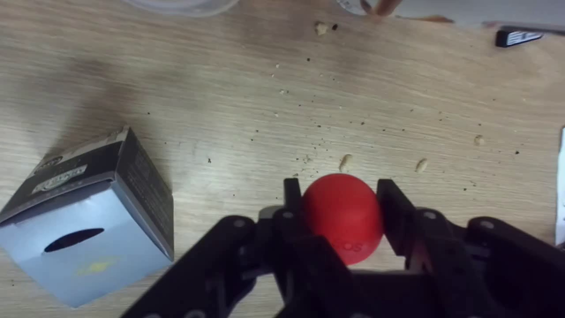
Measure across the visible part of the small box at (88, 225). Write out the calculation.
Real span ≈ 9.8 cm
Endpoints: (58, 155), (116, 289)
Apparent span = sqrt((116 - 58)^2 + (289 - 155)^2) = 146 px
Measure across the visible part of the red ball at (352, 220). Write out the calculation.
Real span ≈ 4.1 cm
Endpoints: (313, 182), (377, 244)
Apparent span = sqrt((377 - 313)^2 + (244 - 182)^2) = 89 px
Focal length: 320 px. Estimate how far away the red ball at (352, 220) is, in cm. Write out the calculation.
Distance = focal length * real span / apparent span = 320 * 4.1 / 89 = 14.7 cm
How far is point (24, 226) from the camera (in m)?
0.16
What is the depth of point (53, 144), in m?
0.23
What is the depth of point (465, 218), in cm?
40.1
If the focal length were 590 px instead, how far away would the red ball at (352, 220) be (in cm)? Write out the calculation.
Distance = focal length * real span / apparent span = 590 * 4.1 / 89 = 27.2 cm
